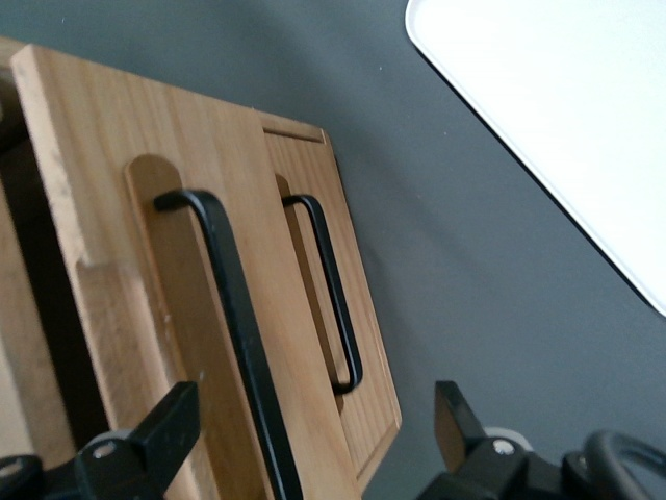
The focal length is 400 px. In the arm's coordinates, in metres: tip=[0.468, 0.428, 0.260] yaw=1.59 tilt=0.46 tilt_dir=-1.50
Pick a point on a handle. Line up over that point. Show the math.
Handle: at (313, 207)
Where the gripper would land: (454, 263)
Gap right in the picture ≈ -0.088 m
Gap up in the picture ≈ 0.062 m
Picture right, in the arm's axes = (cos(yaw), sin(yaw)) = (cos(1.59), sin(1.59)) = (-0.019, 1.000)
Picture up, in the arm's axes = (-sin(yaw), cos(yaw)) = (-1.000, -0.019)
Move = gap right * picture right + gap up * picture up = -0.088 * (-0.019, 1.000) + 0.062 * (-1.000, -0.019) = (-0.060, -0.089) m
Target = tip + move = (0.468, 0.428) + (-0.060, -0.089) = (0.408, 0.339) m
Length of the move = sqrt((-0.060)^2 + (-0.089)^2) = 0.107 m
Lined up before the move (within 0.02 m)? 0.107 >= 0.02, so no
